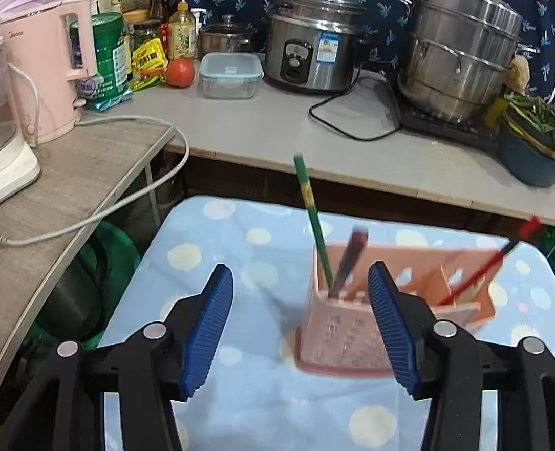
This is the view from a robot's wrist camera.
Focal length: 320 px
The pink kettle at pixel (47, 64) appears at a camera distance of 15 inches.
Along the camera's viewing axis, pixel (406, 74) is 25 inches out.
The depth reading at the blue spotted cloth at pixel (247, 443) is 10 inches.
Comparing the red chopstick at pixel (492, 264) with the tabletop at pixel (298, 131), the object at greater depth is the tabletop.
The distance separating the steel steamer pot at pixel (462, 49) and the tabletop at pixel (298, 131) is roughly 16 inches.
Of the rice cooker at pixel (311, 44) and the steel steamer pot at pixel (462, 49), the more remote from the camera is the rice cooker.
